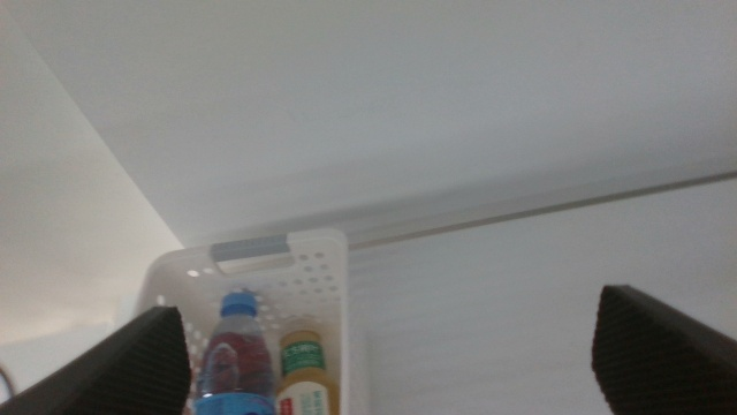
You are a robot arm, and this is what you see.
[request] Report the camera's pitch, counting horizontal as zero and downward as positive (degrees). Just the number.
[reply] 46
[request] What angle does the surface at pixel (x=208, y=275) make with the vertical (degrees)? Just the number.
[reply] 5
